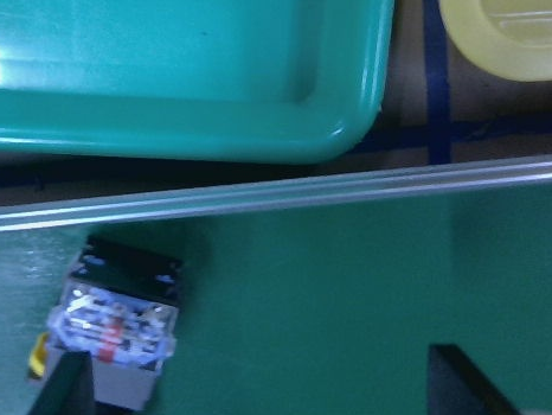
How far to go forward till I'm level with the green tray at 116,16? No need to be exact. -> 8 cm
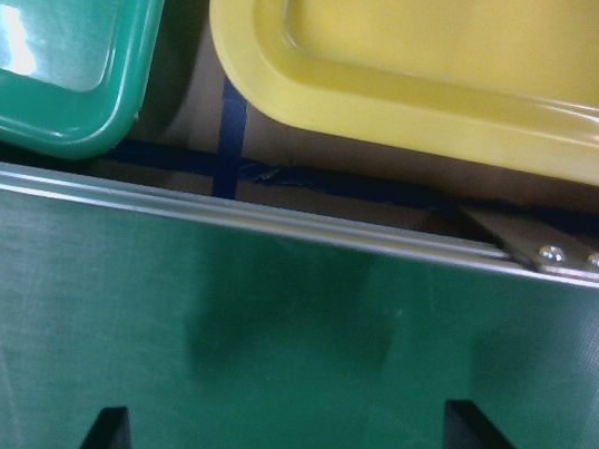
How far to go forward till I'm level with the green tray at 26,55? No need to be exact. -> 5 cm
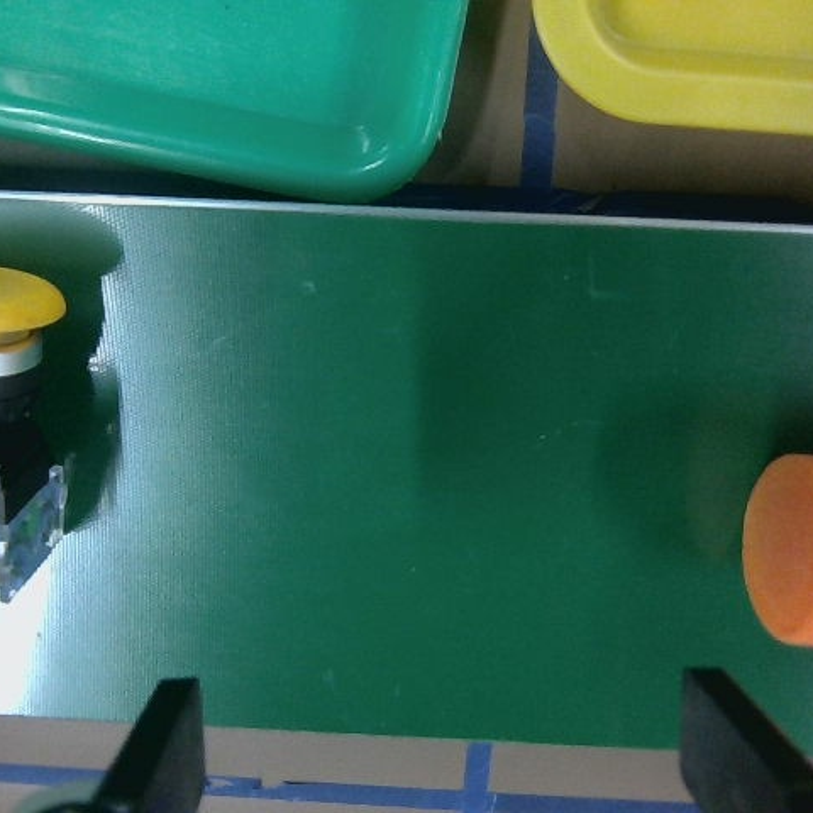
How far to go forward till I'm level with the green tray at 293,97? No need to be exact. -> 10 cm
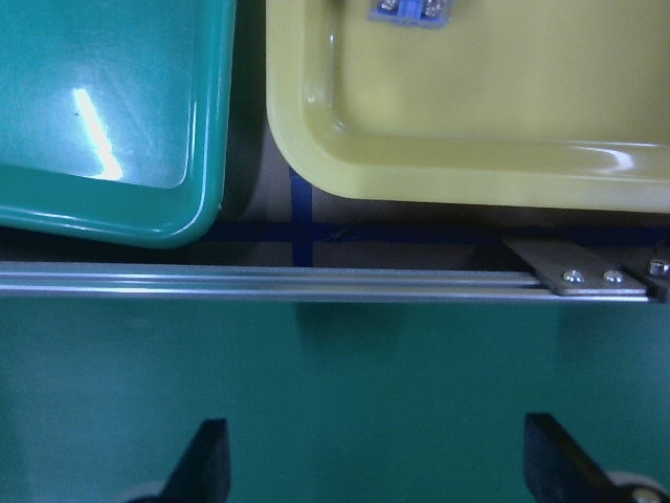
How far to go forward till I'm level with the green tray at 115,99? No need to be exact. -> 7 cm
